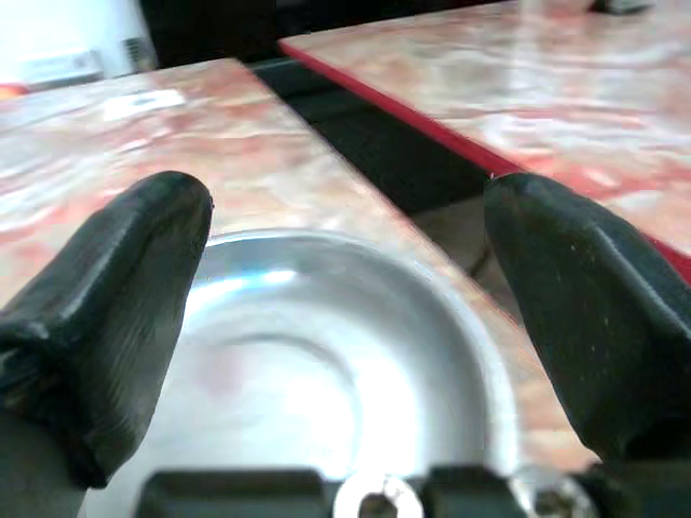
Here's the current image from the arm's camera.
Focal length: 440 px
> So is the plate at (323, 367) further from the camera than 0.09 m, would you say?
Yes
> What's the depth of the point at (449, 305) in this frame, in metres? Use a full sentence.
The estimated depth of the point at (449, 305) from the camera is 0.177 m.
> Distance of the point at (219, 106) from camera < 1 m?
Yes
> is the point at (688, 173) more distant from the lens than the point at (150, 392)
Yes
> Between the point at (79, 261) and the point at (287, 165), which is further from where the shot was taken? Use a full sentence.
Between the point at (287, 165) and the point at (79, 261), the greater distance from the camera belongs to the point at (287, 165).
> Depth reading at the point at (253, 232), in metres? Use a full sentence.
The estimated depth of the point at (253, 232) from the camera is 0.219 m.
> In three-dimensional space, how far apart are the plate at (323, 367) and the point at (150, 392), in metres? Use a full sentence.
The plate at (323, 367) and the point at (150, 392) are 0.123 m apart.
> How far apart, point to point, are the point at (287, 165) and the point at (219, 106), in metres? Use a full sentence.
The Euclidean distance from the point at (287, 165) to the point at (219, 106) measures 0.209 m.
